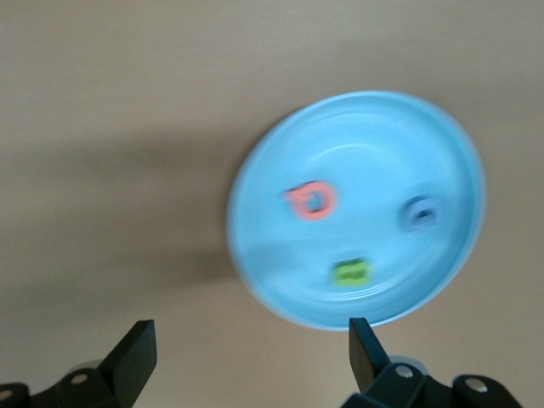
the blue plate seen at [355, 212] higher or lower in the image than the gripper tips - Higher.
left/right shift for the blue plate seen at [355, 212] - Right 8.0 cm.
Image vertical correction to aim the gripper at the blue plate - Up.
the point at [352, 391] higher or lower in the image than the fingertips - Lower.
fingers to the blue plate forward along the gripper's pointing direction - 11.5 cm.
